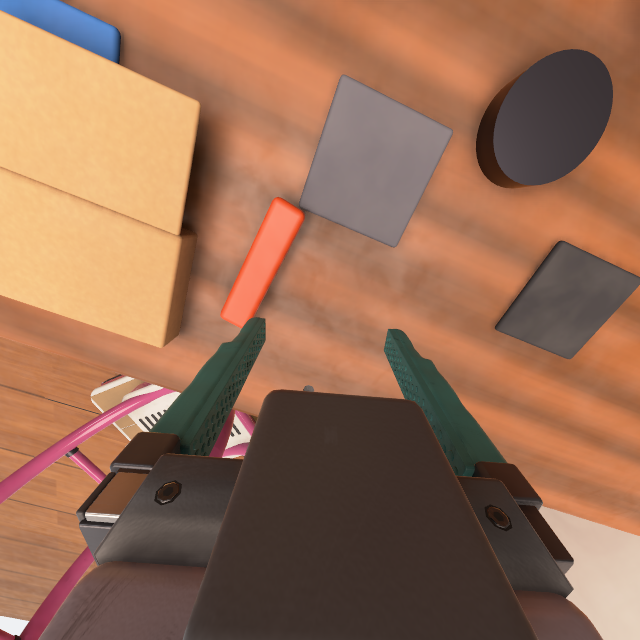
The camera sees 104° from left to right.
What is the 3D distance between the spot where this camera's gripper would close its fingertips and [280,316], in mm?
74

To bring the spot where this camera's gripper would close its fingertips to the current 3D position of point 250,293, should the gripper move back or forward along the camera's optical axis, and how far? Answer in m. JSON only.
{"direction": "forward", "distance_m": 0.034}

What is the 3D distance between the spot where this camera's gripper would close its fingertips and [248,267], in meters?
0.08

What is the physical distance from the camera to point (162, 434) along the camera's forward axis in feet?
0.23

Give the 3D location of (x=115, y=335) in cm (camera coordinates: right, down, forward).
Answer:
(-19.8, 1.5, 24.0)

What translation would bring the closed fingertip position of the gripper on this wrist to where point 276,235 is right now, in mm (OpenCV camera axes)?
(-36, -72, 16)

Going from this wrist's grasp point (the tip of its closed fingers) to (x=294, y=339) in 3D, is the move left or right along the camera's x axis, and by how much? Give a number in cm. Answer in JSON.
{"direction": "left", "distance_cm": 2.8}

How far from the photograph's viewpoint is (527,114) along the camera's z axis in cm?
15.2

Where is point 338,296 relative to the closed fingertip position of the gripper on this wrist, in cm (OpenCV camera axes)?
(1.2, -3.1, 5.2)

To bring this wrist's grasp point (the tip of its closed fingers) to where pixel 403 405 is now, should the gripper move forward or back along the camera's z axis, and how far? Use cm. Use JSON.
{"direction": "back", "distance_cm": 12.1}

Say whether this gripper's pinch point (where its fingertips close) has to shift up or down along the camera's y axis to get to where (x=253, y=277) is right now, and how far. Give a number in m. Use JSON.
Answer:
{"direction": "up", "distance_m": 0.043}

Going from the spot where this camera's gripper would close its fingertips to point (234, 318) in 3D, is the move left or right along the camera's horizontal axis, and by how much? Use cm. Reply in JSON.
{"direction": "left", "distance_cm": 7.7}

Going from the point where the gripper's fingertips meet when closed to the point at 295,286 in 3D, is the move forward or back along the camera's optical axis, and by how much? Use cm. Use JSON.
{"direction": "forward", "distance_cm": 4.9}

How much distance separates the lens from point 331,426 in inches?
1.63

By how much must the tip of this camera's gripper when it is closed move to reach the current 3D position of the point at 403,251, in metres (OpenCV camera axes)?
(0.065, -0.066, 0.036)

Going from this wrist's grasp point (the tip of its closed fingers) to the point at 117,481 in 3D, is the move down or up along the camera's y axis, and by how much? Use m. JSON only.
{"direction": "down", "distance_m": 0.029}

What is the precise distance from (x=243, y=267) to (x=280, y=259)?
30mm

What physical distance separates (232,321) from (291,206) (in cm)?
10.5

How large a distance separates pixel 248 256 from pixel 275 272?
0.02 m

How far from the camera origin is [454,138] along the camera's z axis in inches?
6.85
